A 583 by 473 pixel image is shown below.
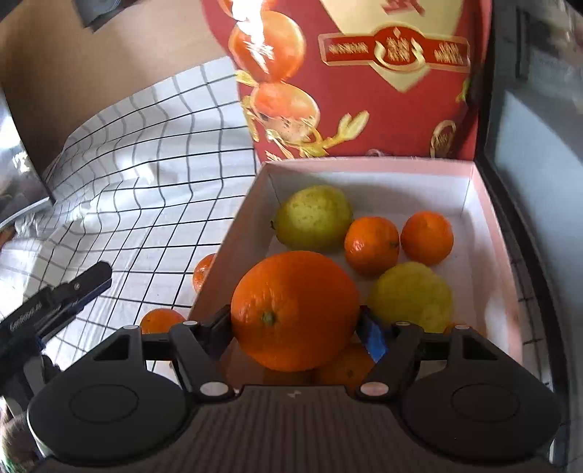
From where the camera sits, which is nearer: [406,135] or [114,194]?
[406,135]

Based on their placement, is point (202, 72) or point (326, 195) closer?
point (326, 195)

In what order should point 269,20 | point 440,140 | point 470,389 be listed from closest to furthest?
point 470,389 → point 269,20 → point 440,140

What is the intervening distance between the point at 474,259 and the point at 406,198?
0.084 metres

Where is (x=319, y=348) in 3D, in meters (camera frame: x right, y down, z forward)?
(0.010, 0.043, 0.109)

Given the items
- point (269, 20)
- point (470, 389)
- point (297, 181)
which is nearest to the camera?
point (470, 389)

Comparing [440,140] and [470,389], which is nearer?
[470,389]

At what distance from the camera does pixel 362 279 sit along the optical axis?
0.684 feet

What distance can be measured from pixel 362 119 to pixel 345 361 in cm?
18.7

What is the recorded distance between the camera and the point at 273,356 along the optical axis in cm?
10.9

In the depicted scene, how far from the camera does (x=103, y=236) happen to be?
37.3 centimetres

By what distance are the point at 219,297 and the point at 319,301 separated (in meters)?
0.098

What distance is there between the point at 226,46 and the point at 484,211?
0.279 m

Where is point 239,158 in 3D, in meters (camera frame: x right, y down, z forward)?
(-0.075, -0.119, 0.346)

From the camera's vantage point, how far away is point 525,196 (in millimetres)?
173

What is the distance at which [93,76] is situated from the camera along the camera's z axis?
0.290 m

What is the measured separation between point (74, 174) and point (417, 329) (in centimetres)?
59.7

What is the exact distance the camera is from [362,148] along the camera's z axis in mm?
229

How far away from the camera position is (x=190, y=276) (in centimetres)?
27.1

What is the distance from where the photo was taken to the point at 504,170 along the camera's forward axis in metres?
0.206

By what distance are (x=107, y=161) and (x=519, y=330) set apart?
54.3 cm

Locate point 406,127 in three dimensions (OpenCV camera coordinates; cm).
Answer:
(9.4, -10.0, 20.0)

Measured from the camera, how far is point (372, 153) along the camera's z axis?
0.746ft
